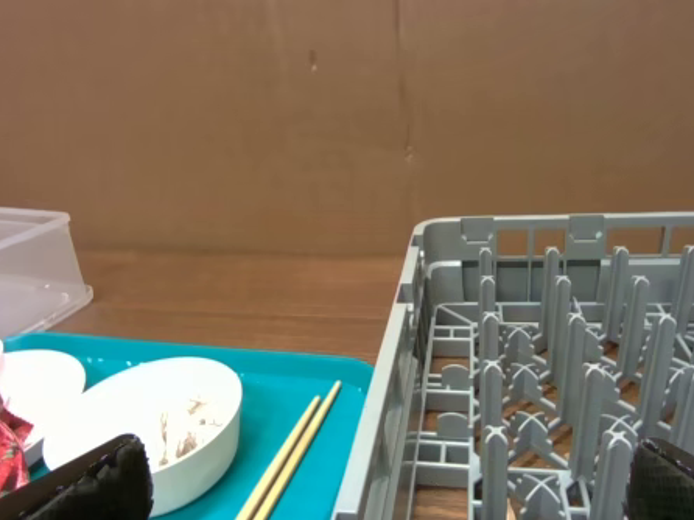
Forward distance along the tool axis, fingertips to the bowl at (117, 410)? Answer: around 8.3 inches
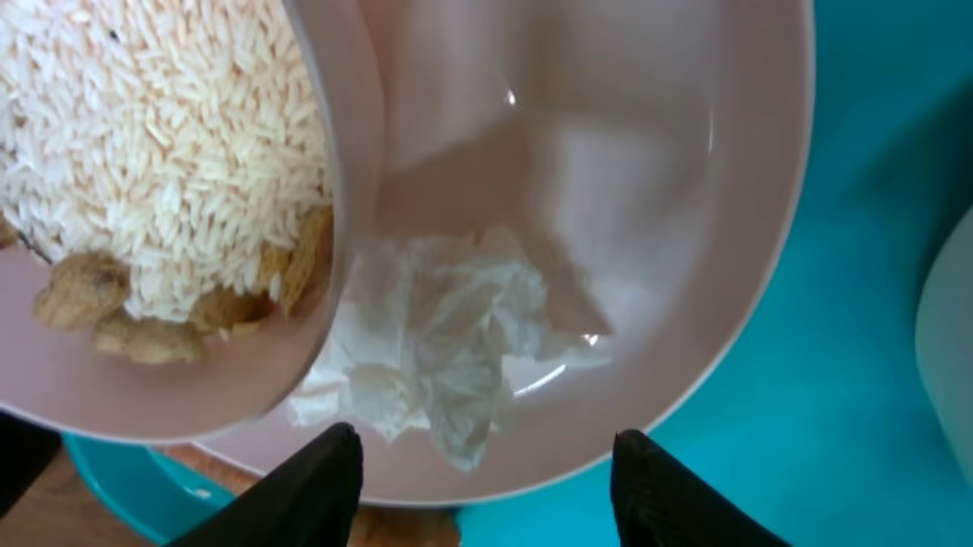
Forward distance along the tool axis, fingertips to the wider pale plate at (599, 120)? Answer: around 1.2 inches
